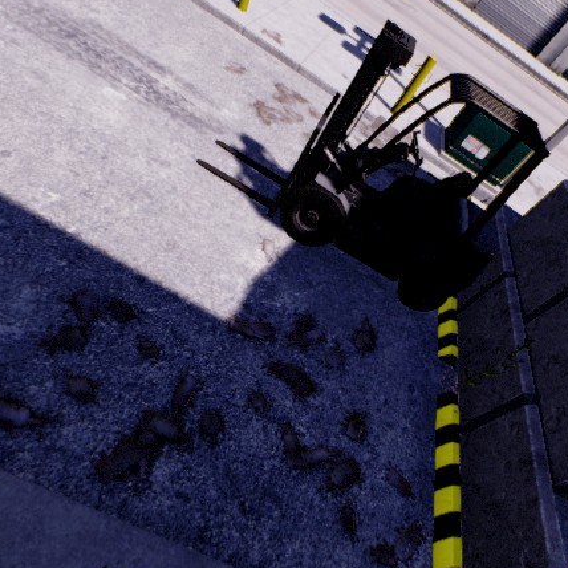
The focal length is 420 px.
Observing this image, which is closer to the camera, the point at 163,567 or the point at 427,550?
the point at 163,567

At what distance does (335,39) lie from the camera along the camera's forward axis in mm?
10943

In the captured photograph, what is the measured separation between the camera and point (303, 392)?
3.88 m

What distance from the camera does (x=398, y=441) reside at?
13.2 ft

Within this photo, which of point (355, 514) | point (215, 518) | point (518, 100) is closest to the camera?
point (215, 518)

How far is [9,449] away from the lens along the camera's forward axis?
8.37ft

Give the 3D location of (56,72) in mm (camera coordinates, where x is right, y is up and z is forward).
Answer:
(-2702, 2471, 5261)

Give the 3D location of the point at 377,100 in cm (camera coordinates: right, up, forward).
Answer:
(199, 387, 960)

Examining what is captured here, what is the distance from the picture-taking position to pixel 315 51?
381 inches

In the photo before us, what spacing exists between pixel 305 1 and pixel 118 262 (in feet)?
35.3

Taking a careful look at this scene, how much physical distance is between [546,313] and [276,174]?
3635 millimetres

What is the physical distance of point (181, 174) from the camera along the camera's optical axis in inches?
201

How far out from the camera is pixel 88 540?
2227mm

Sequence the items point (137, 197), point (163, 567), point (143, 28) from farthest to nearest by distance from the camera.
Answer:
point (143, 28) → point (137, 197) → point (163, 567)

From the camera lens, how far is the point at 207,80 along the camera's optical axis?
22.7ft

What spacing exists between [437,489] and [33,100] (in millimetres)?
5755

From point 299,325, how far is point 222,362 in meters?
1.04

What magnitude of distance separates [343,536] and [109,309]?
263 centimetres

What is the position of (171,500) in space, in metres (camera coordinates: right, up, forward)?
(-0.78, -1.50, 2.77)

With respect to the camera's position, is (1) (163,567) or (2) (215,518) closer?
(1) (163,567)

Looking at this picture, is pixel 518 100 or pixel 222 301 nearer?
pixel 222 301

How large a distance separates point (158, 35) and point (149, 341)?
225 inches

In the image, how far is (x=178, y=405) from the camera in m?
3.25
